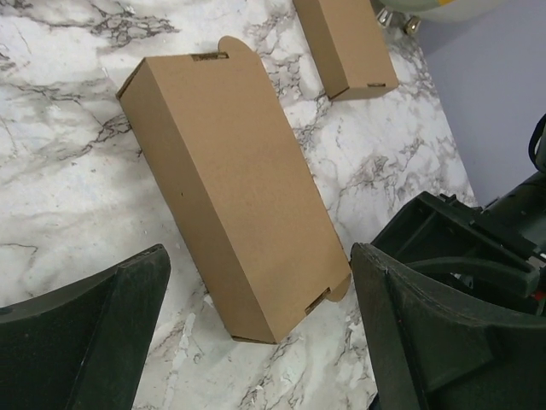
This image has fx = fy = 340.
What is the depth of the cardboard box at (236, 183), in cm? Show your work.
Physical span ≈ 17.7 cm
Endpoints: (178, 56), (300, 319)
Span in pixels = sqrt((300 - 178)^2 + (319 - 56)^2) = 290 px
Distance = focal length * physical span / span in pixels = 340 * 17.7 / 290 = 20.8 cm
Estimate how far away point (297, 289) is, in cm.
21.8
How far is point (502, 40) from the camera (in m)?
0.595
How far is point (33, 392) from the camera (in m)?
0.067
